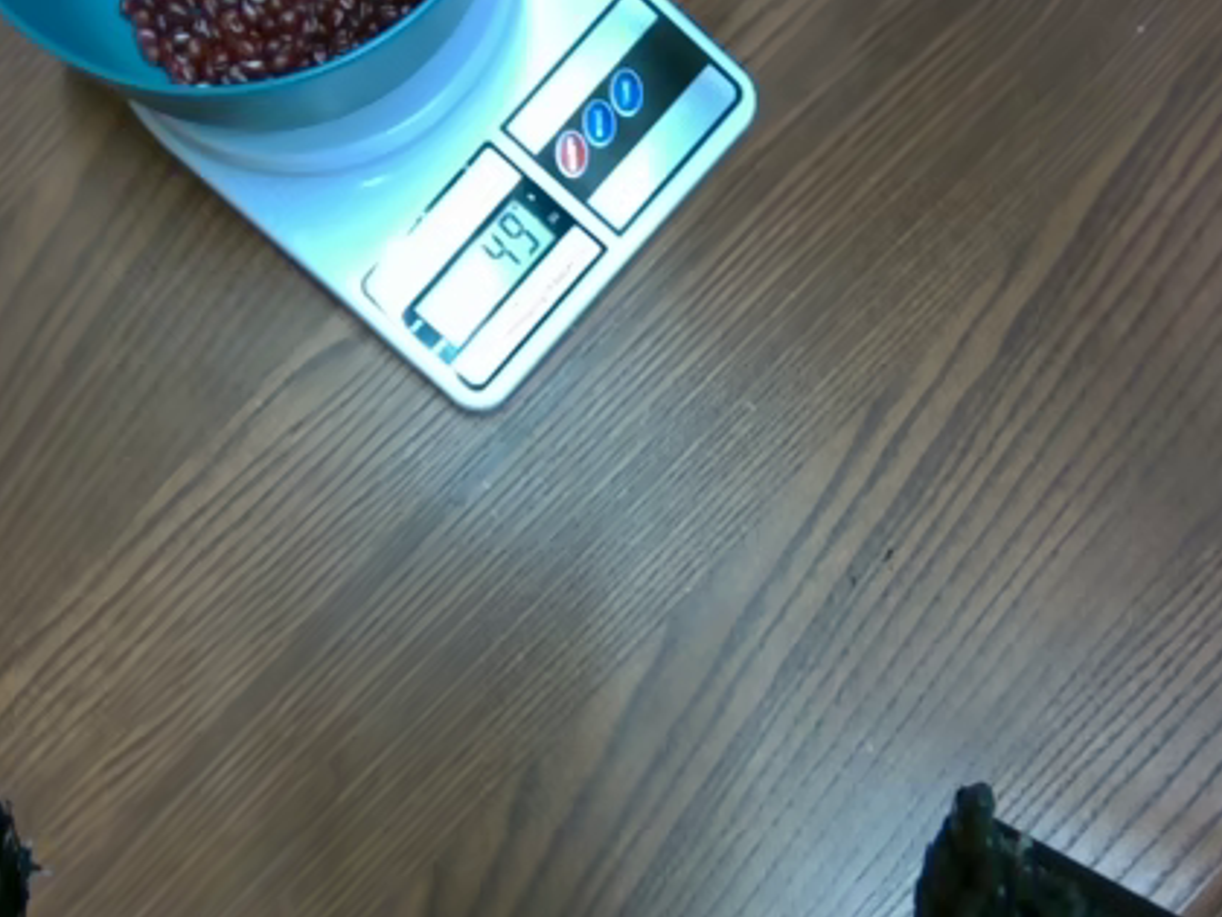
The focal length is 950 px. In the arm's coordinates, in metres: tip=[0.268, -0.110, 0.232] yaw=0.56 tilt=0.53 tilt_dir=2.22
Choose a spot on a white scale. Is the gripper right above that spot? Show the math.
White scale: pixel (464, 205)
Spot straight below the gripper: (515, 663)
Gap right in the image ~ -0.019 m
Gap up in the image ~ 0.157 m
Image right, in the arm's axes = (cos(yaw), sin(yaw)) = (cos(0.56), sin(0.56)) = (0.847, 0.531)
Image up, in the arm's axes = (-sin(yaw), cos(yaw)) = (-0.531, 0.847)
Move = gap right * image right + gap up * image up = -0.019 * (0.847, 0.531) + 0.157 * (-0.531, 0.847) = (-0.099, 0.123) m
Target = tip + move = (0.268, -0.110) + (-0.099, 0.123) = (0.169, 0.013) m
Length of the move = sqrt((-0.099)**2 + 0.123**2) = 0.158 m
Lined up (within 0.02 m)? 0.158 >= 0.02, so no
